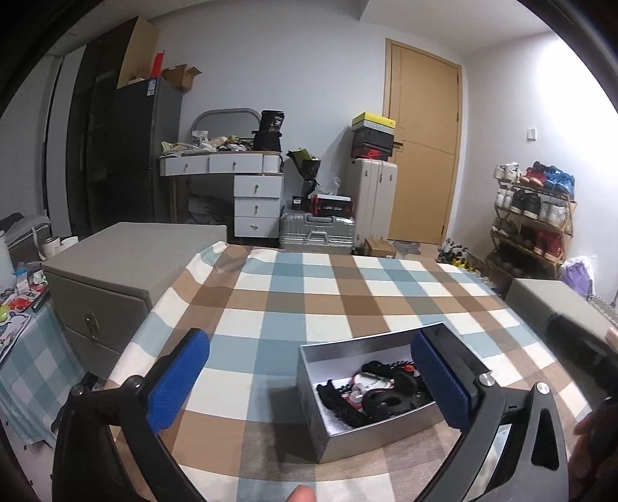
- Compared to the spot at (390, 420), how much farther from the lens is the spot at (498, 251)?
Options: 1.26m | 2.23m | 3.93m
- 1.26m
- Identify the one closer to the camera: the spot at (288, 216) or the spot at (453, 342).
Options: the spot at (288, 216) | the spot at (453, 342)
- the spot at (453, 342)
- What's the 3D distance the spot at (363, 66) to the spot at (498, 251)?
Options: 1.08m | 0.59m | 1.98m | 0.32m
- 1.98m
